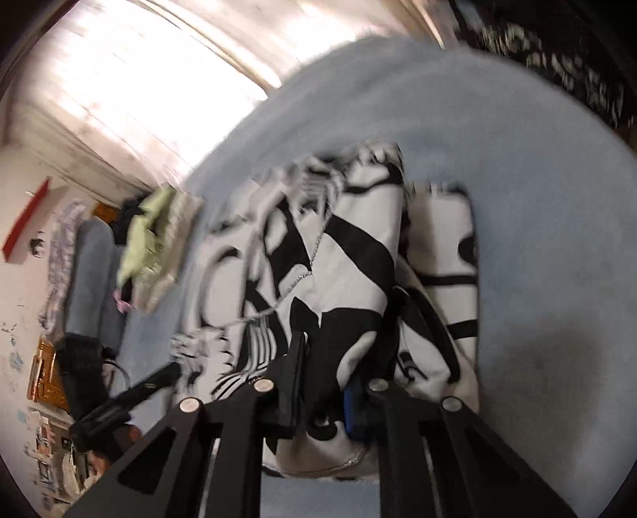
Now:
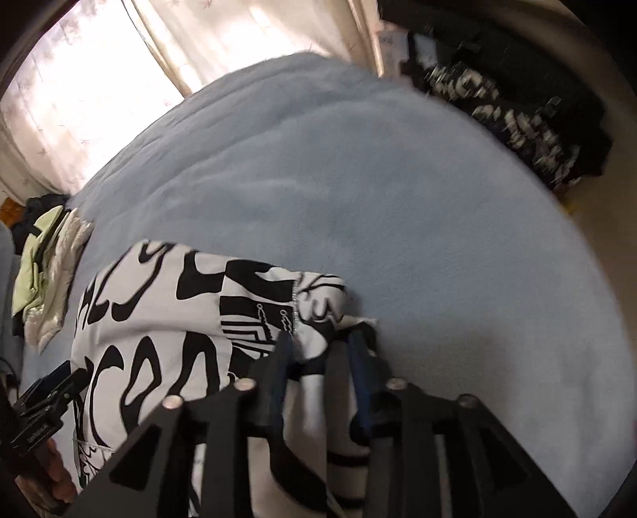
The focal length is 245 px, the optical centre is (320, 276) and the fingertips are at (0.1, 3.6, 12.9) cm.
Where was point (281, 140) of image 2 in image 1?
[371, 100]
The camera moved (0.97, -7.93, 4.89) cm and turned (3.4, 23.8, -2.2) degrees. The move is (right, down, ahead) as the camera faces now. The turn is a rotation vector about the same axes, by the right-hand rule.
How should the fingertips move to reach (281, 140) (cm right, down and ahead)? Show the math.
Match in image 1: (371, 100)
Lens distortion: too large to triangulate
Estimated depth ≈ 27.2 cm
Right of the camera ≈ -5.0 cm
Down from the camera ≈ -17.0 cm
Offset = (right, down, depth) - fingertips = (-5.0, -17.0, 27.2) - (0.1, 3.6, 12.9) = (-5.1, -20.6, 14.3) cm
Between the fingers? no
